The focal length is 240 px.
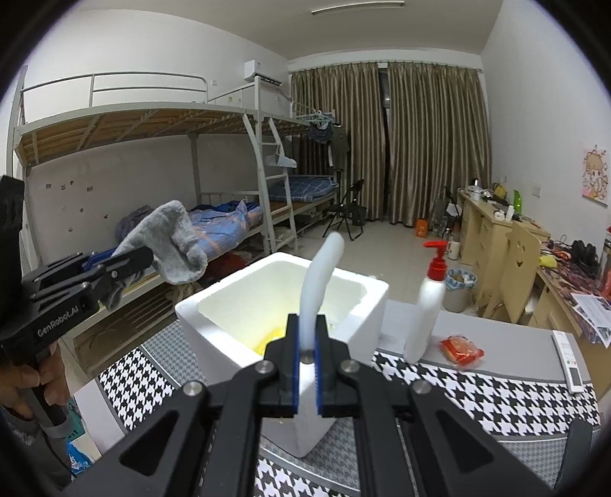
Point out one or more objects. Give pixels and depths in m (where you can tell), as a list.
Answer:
- foam box (214,310): 0.255 m
- remote control (569,363)
- bendy white foam strip (317,275): 0.143 m
- sock (172,241): 0.175 m
- houndstooth cloth (477,398): 0.237 m
- red packet (460,350): 0.309 m

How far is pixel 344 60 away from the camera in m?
2.825

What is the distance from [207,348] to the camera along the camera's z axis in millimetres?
192

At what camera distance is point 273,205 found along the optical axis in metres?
2.536

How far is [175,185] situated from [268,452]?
8.493ft

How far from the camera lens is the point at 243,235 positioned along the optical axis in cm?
162.3

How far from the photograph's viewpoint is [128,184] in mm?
1660

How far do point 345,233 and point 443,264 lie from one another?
297.4 cm

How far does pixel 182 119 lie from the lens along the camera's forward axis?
1413 mm

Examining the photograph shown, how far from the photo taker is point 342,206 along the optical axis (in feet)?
10.373

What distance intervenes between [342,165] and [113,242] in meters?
3.291

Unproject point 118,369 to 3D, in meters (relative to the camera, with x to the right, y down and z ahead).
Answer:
(-0.351, 0.203, 0.295)

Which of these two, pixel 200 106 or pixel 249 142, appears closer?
pixel 200 106

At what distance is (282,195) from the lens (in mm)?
3057

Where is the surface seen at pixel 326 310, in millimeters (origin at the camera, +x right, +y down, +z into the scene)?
(28, 67, 308)

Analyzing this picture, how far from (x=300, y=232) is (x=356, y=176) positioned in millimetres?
1392

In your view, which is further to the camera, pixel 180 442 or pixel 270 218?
pixel 270 218

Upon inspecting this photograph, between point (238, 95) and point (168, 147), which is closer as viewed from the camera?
point (168, 147)
